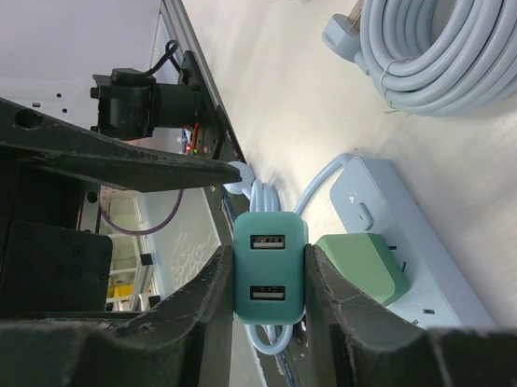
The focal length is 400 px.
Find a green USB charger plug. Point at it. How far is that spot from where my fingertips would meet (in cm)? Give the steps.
Where the fingertips would meet: at (269, 252), depth ≈ 15.0 cm
Green USB charger plug: at (269, 232), depth ≈ 14.3 cm
Forward = object depth - fingertip depth = 14.3 - 15.0 = -0.7 cm
Right of the fingertips ≈ 0.0 cm
Down from the fingertips ≈ -0.8 cm
Total distance = √(forward² + right² + down²) = √((-0.7)² + 0.0² + (-0.8)²) = 1.1 cm
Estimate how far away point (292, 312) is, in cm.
14.0
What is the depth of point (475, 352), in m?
0.033
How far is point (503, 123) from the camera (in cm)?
20.7
